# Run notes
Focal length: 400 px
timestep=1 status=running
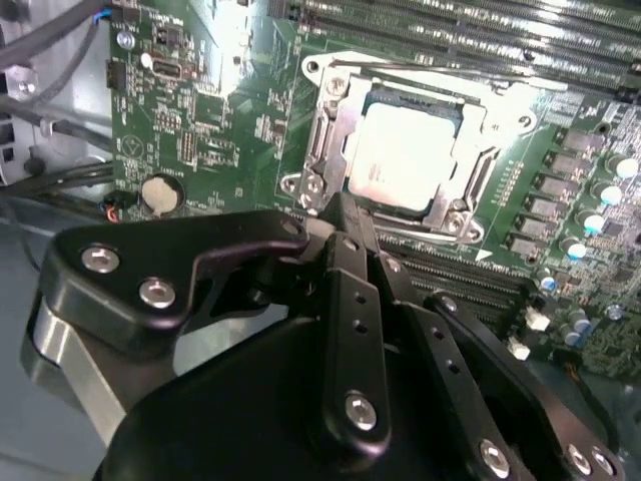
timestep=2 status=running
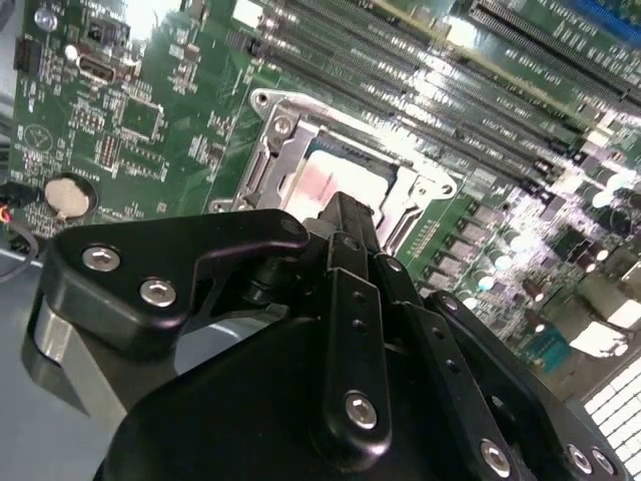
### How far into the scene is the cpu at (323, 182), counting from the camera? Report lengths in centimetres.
18.1 cm

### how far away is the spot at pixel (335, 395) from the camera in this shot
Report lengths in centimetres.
6.3 cm

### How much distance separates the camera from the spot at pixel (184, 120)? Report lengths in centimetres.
17.5 cm

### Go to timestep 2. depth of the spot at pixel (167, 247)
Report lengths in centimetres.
8.1 cm

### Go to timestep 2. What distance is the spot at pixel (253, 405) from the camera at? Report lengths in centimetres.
6.4 cm

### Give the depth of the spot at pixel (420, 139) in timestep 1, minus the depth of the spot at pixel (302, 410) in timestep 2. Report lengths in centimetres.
10.7 cm

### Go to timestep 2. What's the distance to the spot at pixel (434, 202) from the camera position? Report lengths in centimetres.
19.4 cm

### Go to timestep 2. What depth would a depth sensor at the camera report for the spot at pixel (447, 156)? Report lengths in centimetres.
18.2 cm

